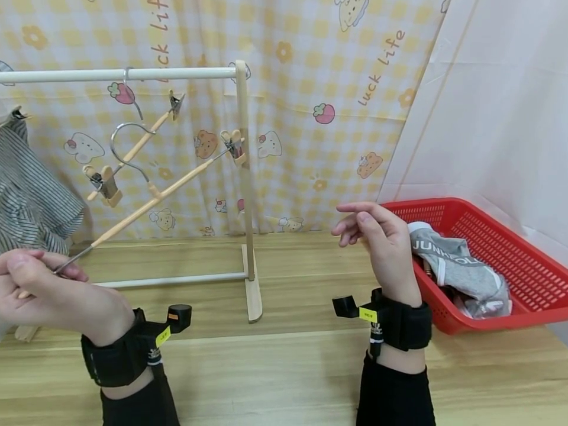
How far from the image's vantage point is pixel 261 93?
542mm

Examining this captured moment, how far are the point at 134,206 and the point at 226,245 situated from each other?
24.5cm

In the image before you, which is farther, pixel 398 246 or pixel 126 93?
pixel 126 93

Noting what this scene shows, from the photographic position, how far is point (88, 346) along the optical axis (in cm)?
24.5

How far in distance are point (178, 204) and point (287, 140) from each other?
0.299m

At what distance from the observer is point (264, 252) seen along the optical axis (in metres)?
0.672

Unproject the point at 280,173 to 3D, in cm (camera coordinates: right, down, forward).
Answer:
(-0.9, -10.1, 64.1)

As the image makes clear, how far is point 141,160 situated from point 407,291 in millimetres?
550

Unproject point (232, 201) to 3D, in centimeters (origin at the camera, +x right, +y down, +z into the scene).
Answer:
(-11.8, -3.0, 62.9)

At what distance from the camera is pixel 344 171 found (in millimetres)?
633

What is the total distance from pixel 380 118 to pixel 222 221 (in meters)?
0.443

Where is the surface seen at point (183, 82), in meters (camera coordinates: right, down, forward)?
(-0.179, -0.259, 0.480)

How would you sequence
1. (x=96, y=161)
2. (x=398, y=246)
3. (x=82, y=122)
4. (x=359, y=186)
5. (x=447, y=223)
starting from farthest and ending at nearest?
1. (x=447, y=223)
2. (x=359, y=186)
3. (x=96, y=161)
4. (x=82, y=122)
5. (x=398, y=246)

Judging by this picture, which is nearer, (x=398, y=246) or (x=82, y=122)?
(x=398, y=246)

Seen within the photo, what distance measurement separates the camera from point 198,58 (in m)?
0.473

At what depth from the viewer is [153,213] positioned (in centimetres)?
65.7

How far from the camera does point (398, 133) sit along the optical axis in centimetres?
62.0

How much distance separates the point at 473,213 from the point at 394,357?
19.89 inches

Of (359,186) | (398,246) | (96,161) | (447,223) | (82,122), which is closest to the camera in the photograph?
(398,246)

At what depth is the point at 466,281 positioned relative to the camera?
49.6cm

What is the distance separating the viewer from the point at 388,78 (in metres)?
0.549

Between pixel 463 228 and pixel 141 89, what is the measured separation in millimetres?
774

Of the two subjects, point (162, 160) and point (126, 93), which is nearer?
point (126, 93)
